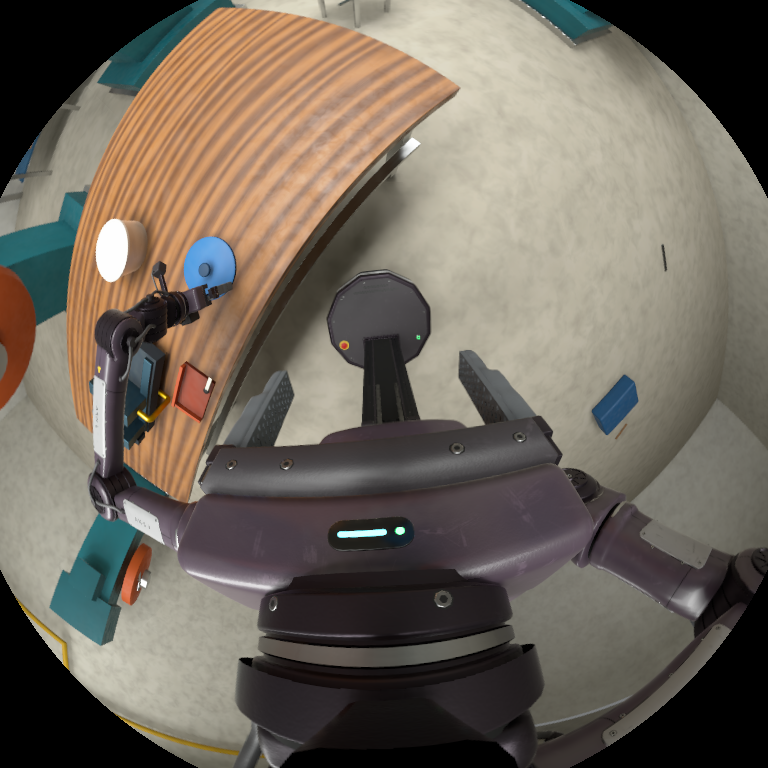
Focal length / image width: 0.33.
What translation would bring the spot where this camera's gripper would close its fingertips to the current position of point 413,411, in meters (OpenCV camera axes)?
(0.090, 0.085, 0.557)

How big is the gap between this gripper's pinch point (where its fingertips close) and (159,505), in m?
0.383

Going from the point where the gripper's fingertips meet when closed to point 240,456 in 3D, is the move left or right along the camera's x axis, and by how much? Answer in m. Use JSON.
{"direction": "left", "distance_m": 0.041}

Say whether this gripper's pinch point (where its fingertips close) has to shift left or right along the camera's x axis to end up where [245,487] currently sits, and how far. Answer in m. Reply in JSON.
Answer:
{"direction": "left", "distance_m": 0.034}

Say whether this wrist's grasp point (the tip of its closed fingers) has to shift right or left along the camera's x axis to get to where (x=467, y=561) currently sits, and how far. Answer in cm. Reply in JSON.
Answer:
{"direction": "right", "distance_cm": 2.3}

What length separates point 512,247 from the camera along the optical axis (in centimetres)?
125.8

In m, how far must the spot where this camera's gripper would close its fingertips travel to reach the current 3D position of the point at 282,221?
0.507

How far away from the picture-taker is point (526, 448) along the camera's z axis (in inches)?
2.59

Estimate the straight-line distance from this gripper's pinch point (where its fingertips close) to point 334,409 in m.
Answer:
1.663

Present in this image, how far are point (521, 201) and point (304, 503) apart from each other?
1.744 meters

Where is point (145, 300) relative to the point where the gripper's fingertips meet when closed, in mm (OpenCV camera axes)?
(-385, -130, 112)

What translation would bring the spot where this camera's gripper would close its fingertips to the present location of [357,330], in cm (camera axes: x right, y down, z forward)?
(-12.3, -25.4, 106.7)

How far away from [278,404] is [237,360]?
0.622m

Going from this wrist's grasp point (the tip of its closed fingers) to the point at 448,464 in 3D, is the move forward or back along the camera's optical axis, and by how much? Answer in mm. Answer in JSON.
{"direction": "back", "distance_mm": 98}

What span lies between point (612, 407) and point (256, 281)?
110.85 inches

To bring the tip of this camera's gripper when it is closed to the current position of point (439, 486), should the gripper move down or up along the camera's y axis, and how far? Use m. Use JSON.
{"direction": "down", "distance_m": 0.033}

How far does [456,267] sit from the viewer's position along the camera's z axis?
4.354 ft

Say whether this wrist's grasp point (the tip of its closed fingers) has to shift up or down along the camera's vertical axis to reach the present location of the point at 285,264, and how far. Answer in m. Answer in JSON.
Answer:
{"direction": "up", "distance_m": 0.264}

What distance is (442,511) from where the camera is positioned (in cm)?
5.3

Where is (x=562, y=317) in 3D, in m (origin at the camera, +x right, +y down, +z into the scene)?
(1.280, -0.477, 1.492)
